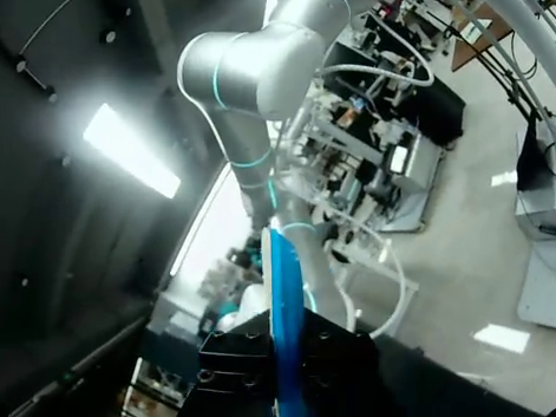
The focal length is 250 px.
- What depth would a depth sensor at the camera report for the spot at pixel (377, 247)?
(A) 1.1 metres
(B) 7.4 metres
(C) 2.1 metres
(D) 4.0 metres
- C
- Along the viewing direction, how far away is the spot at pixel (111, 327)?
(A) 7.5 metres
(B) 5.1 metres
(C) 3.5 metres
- C
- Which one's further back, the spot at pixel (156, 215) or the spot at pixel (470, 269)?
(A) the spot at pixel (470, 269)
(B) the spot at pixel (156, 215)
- B
